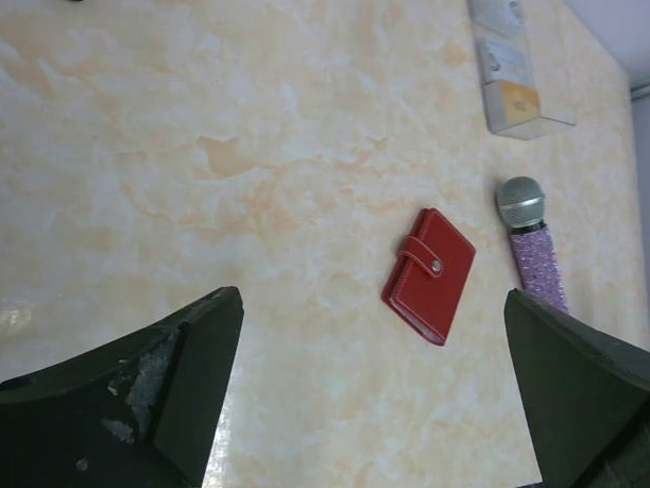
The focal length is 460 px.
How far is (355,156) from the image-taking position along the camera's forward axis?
388 mm

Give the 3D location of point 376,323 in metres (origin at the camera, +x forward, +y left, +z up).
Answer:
(0.375, -0.043, -0.065)

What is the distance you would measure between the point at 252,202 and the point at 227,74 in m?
0.091

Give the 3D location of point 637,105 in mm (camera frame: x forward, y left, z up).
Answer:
(875, -642, 284)

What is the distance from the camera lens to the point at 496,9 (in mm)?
557

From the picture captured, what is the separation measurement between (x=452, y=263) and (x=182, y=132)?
25.6 cm

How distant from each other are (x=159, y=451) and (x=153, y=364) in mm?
19

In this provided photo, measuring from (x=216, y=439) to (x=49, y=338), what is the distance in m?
0.111

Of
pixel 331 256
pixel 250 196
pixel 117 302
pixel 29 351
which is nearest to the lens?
pixel 29 351

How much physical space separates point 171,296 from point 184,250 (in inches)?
1.14

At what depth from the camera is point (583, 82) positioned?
71.0cm

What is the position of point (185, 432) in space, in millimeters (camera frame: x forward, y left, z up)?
(110, 32, -44)

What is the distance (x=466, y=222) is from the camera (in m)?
0.466

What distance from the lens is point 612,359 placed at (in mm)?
82

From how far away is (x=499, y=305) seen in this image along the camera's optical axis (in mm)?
480

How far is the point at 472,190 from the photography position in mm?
479

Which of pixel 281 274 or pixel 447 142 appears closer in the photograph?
pixel 281 274

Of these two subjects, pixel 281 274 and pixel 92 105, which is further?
pixel 281 274

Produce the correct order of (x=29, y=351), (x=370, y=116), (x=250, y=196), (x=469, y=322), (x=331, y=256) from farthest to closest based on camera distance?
(x=469, y=322)
(x=370, y=116)
(x=331, y=256)
(x=250, y=196)
(x=29, y=351)

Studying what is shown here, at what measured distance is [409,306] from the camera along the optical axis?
37.7 cm

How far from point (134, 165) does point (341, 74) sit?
193 millimetres

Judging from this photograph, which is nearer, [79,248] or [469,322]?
[79,248]

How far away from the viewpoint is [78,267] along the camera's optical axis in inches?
10.16
